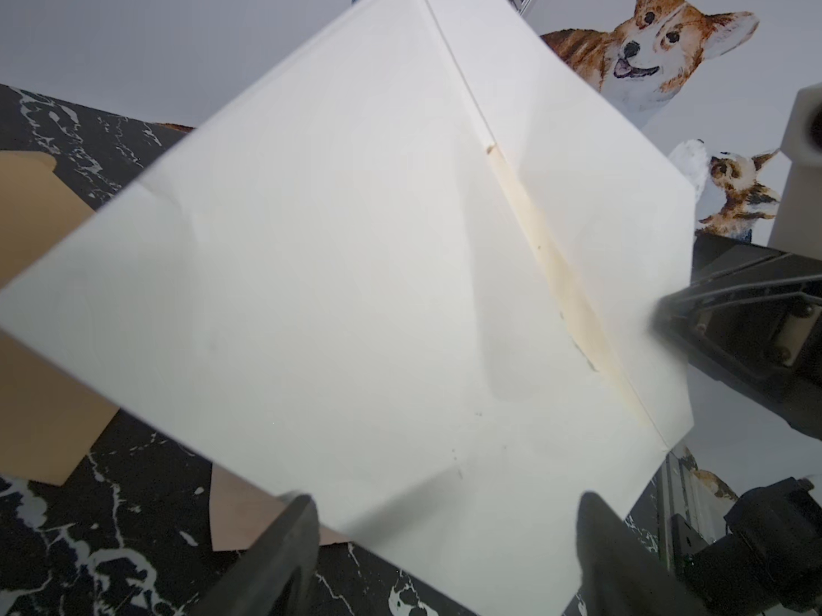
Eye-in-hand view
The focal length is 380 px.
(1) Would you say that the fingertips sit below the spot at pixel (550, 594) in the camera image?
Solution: No.
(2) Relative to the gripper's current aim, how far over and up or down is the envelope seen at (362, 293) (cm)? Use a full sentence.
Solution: The gripper is lined up with the envelope seen at (362, 293) once it moves 2.4 centimetres to the left and 4.3 centimetres up.
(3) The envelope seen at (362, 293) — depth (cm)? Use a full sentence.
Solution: The image puts the envelope seen at (362, 293) at a depth of 10.3 centimetres.
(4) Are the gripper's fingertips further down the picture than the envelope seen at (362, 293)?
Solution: Yes.
